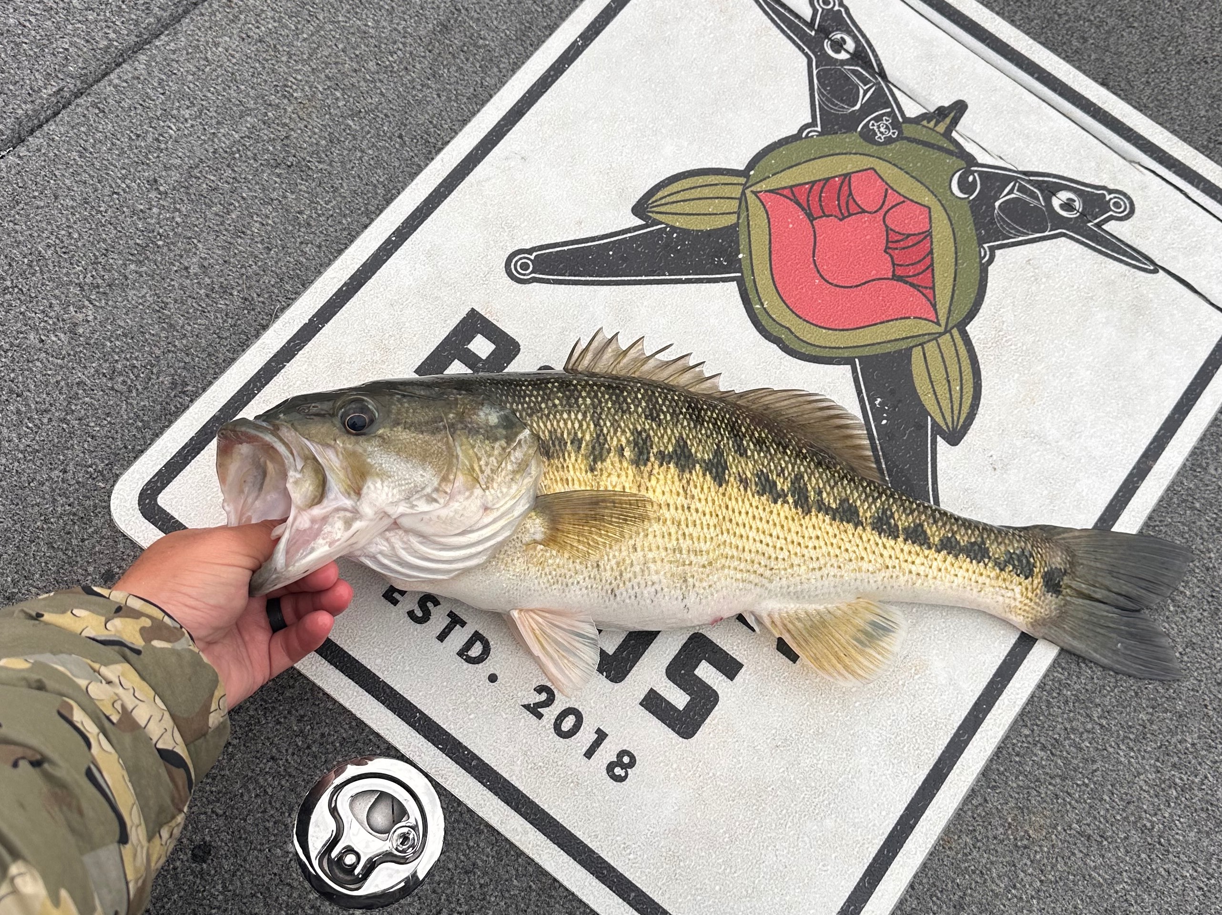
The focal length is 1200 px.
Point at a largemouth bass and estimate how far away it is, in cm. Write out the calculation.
Position in the image: (665, 515)
Edges: (218, 456), (1171, 588)
Apparent size = sqrt((1171 - 218)^2 + (588 - 456)^2) = 962 px
Actual size ≈ 46.0 cm
Depth = focal length * actual size / apparent size = 1200 * 46.0 / 962 = 57.4 cm
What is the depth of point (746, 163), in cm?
69.2
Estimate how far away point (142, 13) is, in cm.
69.9
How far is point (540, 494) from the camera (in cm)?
55.8
